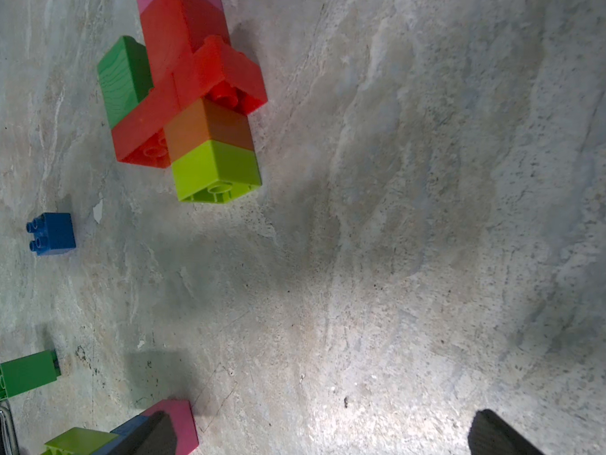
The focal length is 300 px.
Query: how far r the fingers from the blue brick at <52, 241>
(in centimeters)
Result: 30.2
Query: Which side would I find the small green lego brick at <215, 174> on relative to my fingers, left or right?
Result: left
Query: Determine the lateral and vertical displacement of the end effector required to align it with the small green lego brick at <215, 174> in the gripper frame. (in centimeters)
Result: left 5.0, up 5.5
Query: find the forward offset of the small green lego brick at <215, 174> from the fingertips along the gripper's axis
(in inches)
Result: 3.4
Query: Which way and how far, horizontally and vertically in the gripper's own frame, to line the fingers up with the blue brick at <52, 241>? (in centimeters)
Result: left 23.8, down 2.4
